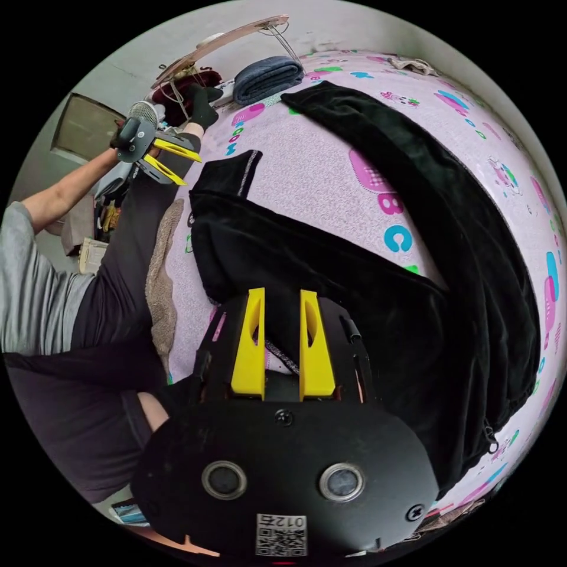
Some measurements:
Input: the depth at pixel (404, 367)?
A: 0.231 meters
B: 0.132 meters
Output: A
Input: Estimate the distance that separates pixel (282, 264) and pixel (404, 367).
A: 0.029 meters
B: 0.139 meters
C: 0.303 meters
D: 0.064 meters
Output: C
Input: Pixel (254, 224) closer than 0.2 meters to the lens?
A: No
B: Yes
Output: A
